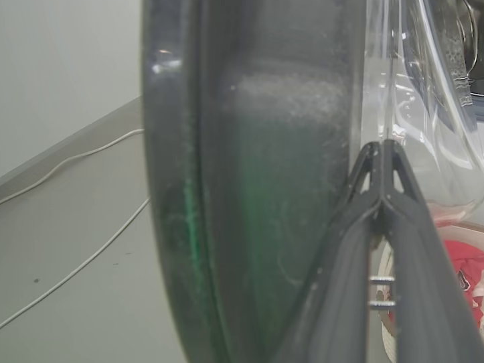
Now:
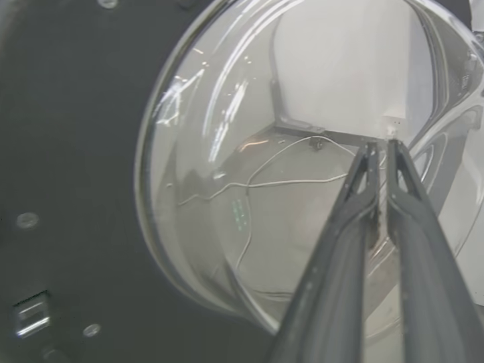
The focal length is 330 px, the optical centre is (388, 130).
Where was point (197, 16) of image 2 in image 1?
moved
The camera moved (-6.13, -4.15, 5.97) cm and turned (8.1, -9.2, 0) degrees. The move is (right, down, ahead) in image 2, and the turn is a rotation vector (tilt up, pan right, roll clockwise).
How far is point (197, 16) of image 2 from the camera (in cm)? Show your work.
In image 1: it moved, so can't triangulate
Depth ~ 16.4 cm
